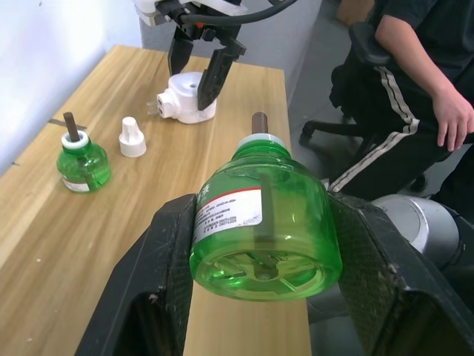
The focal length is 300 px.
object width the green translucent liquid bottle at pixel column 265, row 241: 4 centimetres
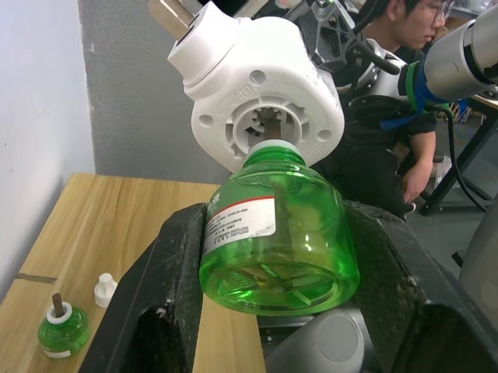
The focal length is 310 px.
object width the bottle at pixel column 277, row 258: 4 centimetres
